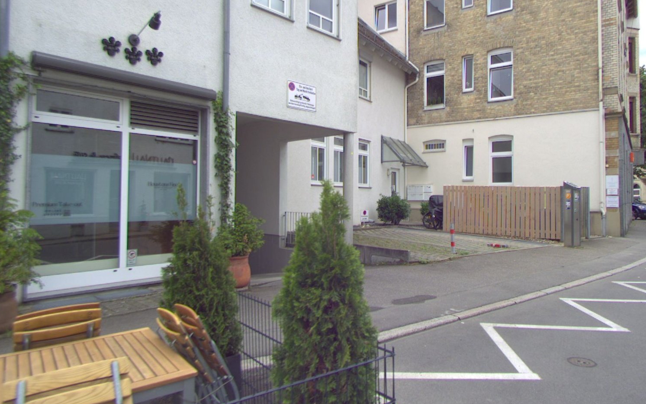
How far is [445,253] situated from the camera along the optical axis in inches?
365

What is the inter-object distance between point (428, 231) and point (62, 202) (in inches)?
416

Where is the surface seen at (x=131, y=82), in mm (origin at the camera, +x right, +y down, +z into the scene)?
(-2735, -1649, 6257)

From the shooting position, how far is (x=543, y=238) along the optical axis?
12.2m

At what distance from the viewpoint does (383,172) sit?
17145mm

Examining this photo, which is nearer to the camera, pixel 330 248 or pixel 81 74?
pixel 81 74

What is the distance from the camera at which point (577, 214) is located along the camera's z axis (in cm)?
1123

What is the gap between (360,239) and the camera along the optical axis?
1143 cm

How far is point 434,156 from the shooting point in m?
18.1

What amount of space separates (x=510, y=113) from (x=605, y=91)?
317 centimetres

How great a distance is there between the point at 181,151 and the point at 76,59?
2.17 m

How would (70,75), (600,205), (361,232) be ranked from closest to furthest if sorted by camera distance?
(70,75) < (361,232) < (600,205)

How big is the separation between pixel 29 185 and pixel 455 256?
297 inches

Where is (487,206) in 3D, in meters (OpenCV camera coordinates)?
(5.26, 0.13, 13.44)

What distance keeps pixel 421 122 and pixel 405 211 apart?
470 cm

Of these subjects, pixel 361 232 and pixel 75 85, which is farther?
pixel 361 232

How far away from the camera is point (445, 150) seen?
17797mm

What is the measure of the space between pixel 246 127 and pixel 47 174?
7.09m

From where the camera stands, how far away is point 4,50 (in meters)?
5.28

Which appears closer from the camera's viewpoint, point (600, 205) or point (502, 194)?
point (502, 194)

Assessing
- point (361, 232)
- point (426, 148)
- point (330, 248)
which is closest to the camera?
point (330, 248)

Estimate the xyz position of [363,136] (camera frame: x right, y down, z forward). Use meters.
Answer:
(1.50, -2.35, 15.77)

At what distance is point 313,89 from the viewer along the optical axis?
29.2 ft
